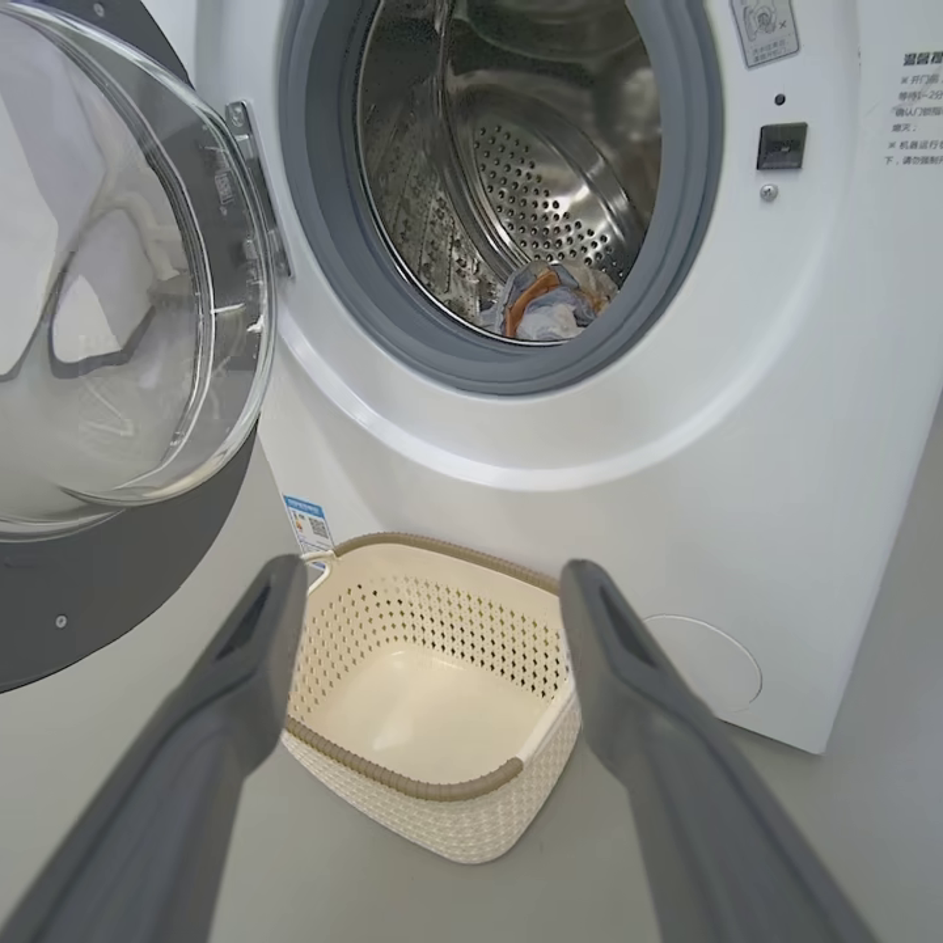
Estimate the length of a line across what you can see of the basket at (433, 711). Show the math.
Real size: about 24.3 cm
Endpoints: (417, 842), (454, 546)
Size in the image = sqrt((454 - 417)^2 + (842 - 546)^2) = 298 px
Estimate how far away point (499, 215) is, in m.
0.720
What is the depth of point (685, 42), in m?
0.310
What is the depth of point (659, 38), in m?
0.313
